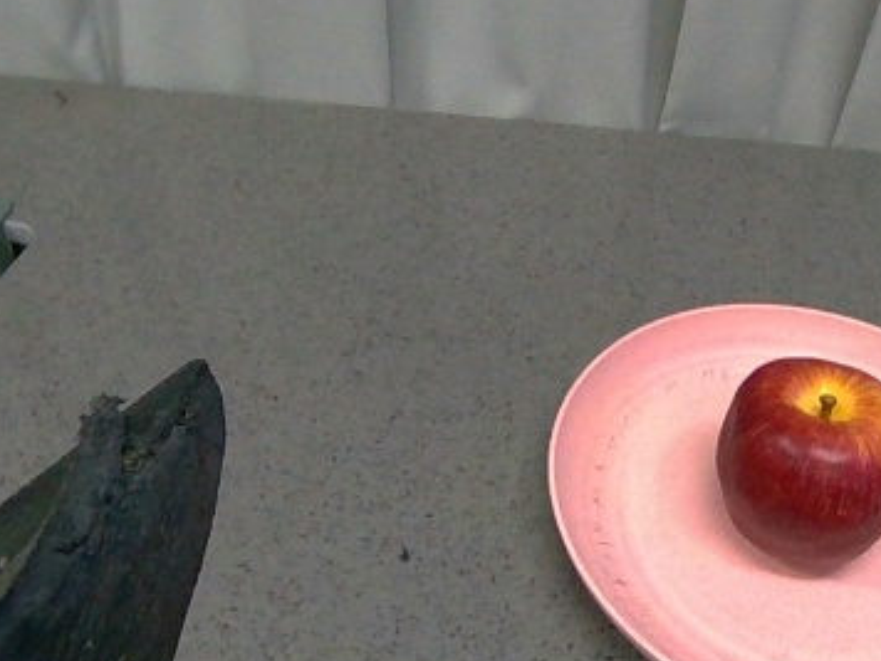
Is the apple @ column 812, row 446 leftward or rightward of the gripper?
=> right
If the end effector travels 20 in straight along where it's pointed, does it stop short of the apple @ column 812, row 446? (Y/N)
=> N
